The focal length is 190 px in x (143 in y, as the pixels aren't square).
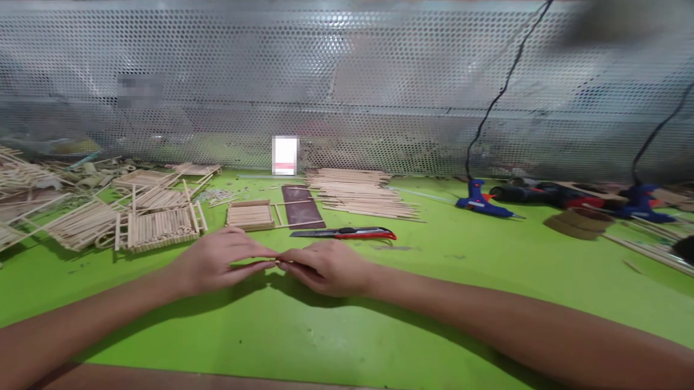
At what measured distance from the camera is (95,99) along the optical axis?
2.255 feet

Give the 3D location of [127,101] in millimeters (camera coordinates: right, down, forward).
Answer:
(-1208, -704, 736)

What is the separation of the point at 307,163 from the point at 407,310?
62.7cm

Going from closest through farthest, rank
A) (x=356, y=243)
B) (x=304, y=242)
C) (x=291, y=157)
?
(x=304, y=242) < (x=356, y=243) < (x=291, y=157)

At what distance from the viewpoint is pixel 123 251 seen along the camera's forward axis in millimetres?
226

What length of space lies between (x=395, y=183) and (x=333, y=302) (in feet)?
1.700

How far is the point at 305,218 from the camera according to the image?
416mm

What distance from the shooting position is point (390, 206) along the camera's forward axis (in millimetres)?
528

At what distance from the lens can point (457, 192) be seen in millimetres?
703

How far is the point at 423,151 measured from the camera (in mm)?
787

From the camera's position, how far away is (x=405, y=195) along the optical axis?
0.615 metres

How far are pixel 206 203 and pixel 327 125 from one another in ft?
2.050

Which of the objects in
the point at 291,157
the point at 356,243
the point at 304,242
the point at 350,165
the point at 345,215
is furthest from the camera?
the point at 350,165

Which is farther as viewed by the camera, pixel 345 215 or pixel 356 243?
pixel 345 215

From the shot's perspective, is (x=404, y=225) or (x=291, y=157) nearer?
(x=404, y=225)

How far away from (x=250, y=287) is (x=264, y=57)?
1.187 metres

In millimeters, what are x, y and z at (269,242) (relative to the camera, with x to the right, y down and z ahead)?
(-141, 117, 332)

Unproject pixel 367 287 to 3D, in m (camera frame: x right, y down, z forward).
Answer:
(0.021, 0.149, 0.256)

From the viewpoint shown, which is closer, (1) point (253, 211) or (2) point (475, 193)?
(1) point (253, 211)

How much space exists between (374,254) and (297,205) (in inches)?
8.26

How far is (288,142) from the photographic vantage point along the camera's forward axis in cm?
54.3

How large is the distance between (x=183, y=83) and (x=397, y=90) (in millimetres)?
1045

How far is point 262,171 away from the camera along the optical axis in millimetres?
602
